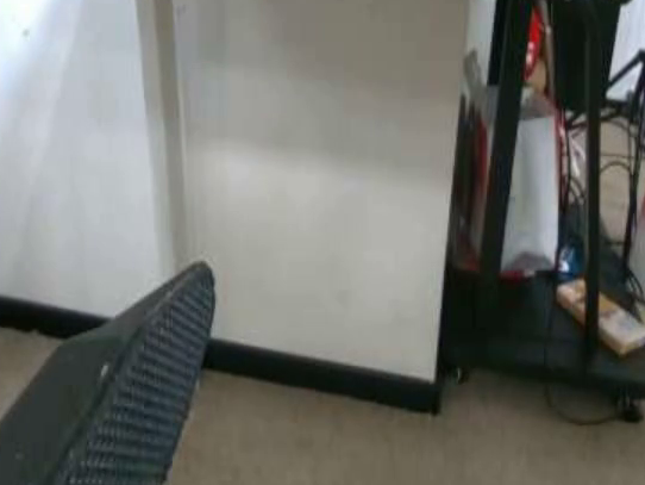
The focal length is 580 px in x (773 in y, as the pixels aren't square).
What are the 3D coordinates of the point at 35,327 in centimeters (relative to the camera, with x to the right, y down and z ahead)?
(-52.7, 11.7, 115.9)

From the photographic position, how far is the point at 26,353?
1121mm

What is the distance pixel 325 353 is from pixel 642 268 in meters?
0.805

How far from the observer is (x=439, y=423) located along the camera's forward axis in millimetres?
1004

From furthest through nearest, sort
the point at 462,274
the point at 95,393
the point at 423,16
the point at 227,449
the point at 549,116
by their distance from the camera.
the point at 462,274 > the point at 549,116 > the point at 227,449 > the point at 423,16 > the point at 95,393

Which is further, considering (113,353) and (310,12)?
(310,12)

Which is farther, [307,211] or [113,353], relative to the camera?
[307,211]

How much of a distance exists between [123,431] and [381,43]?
2.649 ft

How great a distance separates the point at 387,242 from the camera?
94.6 centimetres

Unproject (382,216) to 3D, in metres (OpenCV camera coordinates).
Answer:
(0.099, -0.030, 0.933)

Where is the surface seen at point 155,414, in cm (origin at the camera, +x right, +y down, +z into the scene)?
(-2.5, 2.0, 9.5)

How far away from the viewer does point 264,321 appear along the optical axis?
1.047m

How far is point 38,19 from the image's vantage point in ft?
3.173

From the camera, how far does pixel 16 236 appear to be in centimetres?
111.1

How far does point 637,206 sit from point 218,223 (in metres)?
1.005

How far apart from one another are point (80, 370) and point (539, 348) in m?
1.058

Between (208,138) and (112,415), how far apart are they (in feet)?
2.958

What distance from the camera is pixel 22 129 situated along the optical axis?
1.037 meters

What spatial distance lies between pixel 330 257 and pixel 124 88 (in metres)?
0.387

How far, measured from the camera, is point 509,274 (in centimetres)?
121.3

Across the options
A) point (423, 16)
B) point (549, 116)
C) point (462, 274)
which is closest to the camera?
point (423, 16)

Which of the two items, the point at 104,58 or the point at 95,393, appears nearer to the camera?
the point at 95,393

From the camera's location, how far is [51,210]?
3.531 feet
